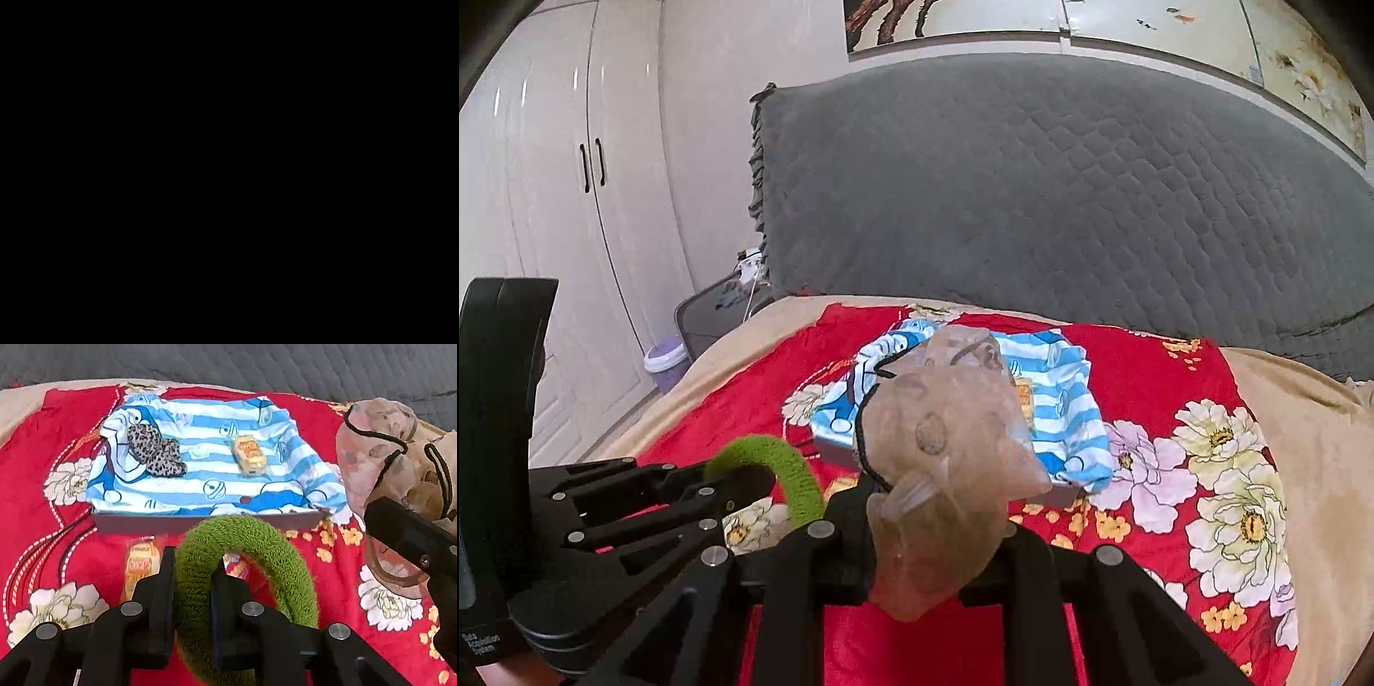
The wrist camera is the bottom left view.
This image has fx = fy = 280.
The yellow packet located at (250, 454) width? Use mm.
~47 mm
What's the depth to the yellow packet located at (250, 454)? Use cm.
~44.4 cm
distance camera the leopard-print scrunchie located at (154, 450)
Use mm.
~423 mm
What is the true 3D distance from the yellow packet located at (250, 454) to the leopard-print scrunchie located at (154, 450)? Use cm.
~15.1 cm
